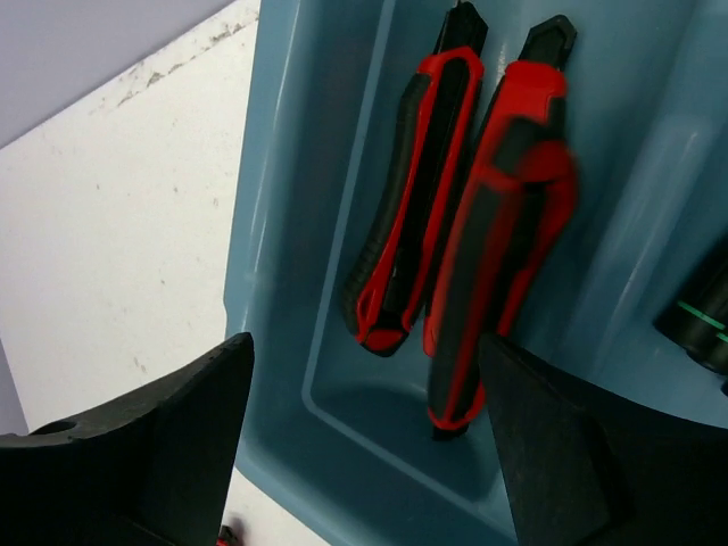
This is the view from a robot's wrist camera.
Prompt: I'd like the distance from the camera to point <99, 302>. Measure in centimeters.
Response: It's roughly 42.4 centimeters from the lens.

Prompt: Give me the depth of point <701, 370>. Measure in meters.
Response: 0.180 meters, roughly.

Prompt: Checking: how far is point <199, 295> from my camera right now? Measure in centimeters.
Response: Around 34.6 centimeters.

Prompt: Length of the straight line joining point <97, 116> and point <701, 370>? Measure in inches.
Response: Roughly 17.4 inches in a straight line.

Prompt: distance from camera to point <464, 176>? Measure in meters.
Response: Estimated at 0.201 meters.

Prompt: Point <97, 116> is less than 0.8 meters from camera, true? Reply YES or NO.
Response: YES

